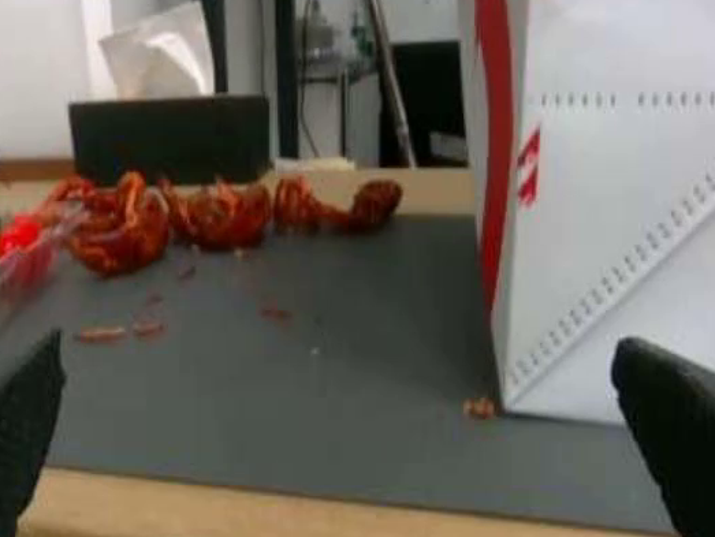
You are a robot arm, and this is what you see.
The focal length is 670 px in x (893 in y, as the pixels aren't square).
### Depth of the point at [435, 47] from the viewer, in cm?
283.4 cm.

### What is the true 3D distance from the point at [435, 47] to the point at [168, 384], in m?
2.639 m.

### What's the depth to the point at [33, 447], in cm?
10.6 cm.

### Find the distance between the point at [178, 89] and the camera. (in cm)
81.3 cm.

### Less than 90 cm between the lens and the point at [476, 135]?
Yes.

